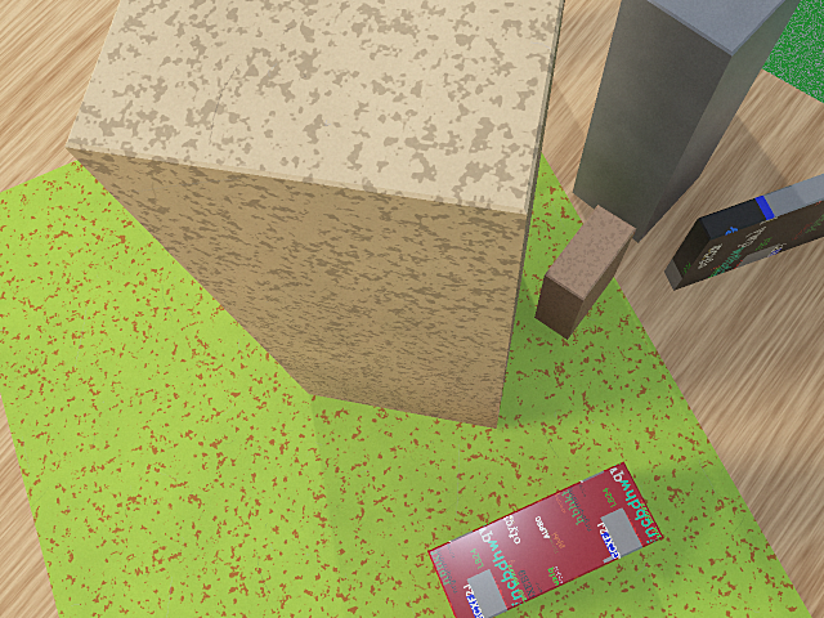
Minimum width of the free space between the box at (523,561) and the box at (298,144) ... 1.6 inches
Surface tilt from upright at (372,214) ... 0°
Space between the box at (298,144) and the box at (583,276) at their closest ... 0.4 inches
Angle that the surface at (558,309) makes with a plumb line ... 0°
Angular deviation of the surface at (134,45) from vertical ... 90°
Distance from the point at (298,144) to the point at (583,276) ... 8.1 inches
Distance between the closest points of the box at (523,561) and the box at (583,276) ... 2.7 inches
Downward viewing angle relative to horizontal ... 71°
